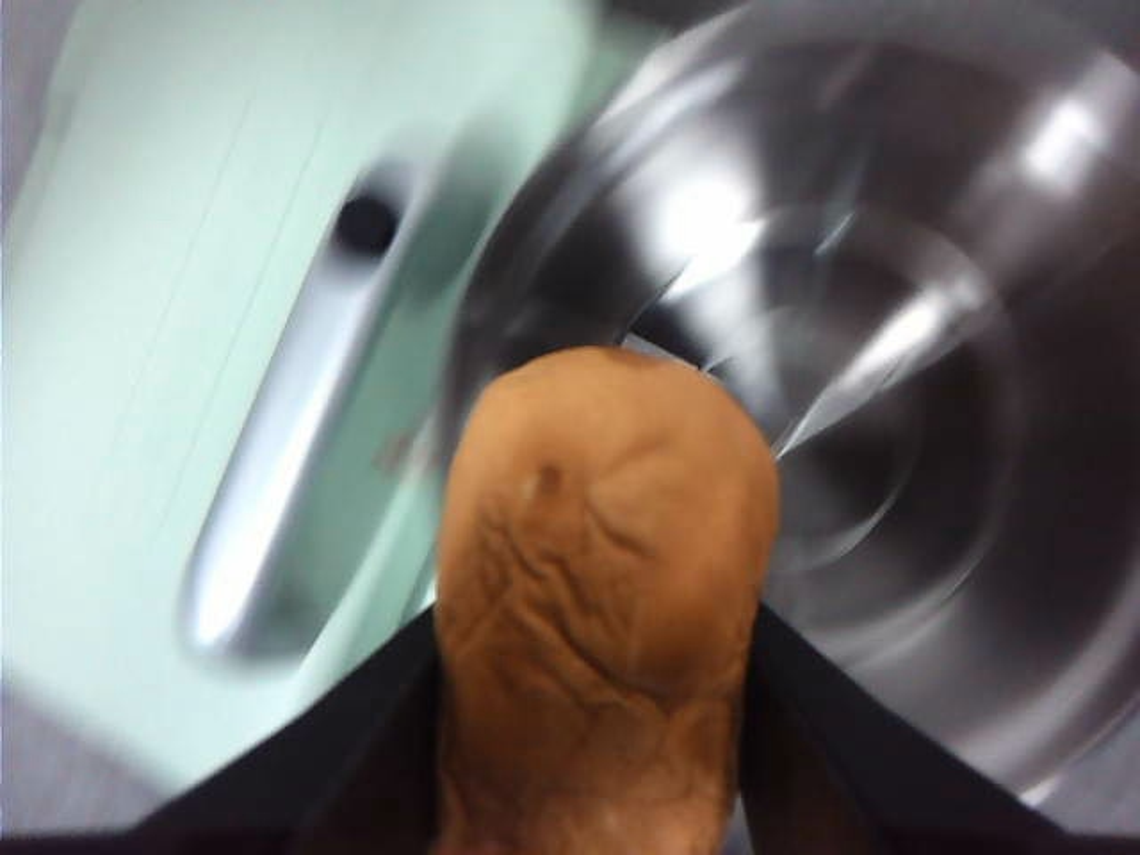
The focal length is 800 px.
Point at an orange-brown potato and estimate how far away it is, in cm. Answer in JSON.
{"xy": [606, 588], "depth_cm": 8.9}
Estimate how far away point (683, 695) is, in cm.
8.8
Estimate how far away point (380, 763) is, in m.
0.08
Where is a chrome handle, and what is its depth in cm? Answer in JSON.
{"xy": [284, 481], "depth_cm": 19.7}
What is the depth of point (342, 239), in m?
0.19
